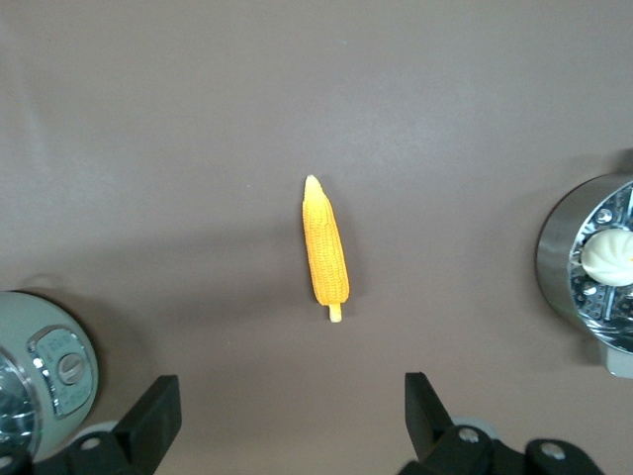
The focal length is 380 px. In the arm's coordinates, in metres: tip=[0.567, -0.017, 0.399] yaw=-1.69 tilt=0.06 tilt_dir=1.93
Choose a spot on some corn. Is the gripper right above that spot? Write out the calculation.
Corn: pixel (328, 271)
Going straight down, the gripper lands at: (323, 244)
Error right in the image ≈ 0.007 m
Error up in the image ≈ -0.037 m
Image right, in the arm's axes = (cos(yaw), sin(yaw)) = (cos(-1.69), sin(-1.69)) = (-0.119, -0.993)
Image up, in the arm's axes = (-sin(yaw), cos(yaw)) = (0.993, -0.119)
Move = error right * image right + error up * image up = 0.007 * (-0.119, -0.993) + (-0.037) * (0.993, -0.119) = (-0.038, -0.003) m
New position = tip + move = (0.567, -0.017) + (-0.038, -0.003) = (0.529, -0.020) m
Length of the move = sqrt((-0.038)^2 + (-0.003)^2) = 0.038 m
Lined up (within 0.02 m)? 0.038 >= 0.02, so no
